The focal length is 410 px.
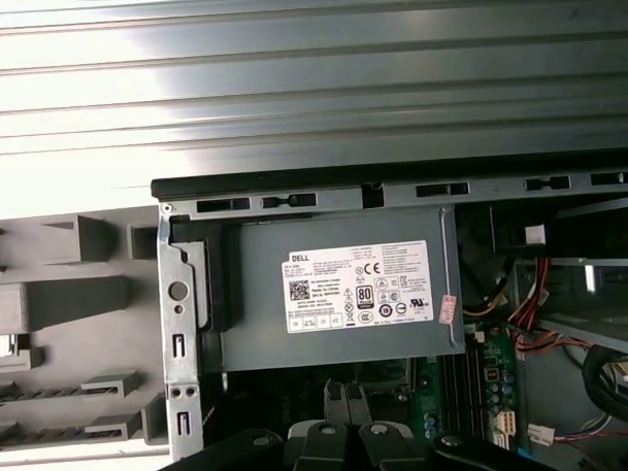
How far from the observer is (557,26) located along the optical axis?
0.384m

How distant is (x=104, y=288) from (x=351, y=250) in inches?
8.82

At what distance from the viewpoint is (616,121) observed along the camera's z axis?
0.378 meters

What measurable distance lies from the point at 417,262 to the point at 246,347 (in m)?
0.100

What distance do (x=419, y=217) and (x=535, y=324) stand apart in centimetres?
18.6

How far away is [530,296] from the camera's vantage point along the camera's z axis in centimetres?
31.7

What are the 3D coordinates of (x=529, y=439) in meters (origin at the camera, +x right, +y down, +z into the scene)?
(0.191, 0.180, 0.352)

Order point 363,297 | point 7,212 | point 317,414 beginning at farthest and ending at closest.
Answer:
1. point 7,212
2. point 317,414
3. point 363,297

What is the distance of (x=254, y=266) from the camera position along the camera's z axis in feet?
0.704

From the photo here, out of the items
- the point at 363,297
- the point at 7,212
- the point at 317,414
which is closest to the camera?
the point at 363,297

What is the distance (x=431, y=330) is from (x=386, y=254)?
0.154 feet

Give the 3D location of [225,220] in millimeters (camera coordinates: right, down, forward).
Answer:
(-45, -8, 209)

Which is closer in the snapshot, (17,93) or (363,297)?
(363,297)

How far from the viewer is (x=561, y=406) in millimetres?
361

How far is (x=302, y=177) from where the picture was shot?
208 mm

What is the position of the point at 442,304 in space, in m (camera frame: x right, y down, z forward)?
(0.068, 0.037, 0.214)

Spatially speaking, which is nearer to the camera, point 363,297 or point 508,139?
point 363,297

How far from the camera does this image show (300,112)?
1.251 ft

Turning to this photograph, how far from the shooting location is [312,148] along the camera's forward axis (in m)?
0.379

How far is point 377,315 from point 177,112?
280 mm

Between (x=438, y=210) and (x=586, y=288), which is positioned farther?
(x=586, y=288)

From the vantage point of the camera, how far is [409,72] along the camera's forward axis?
38.3cm

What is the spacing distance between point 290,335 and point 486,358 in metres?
0.219
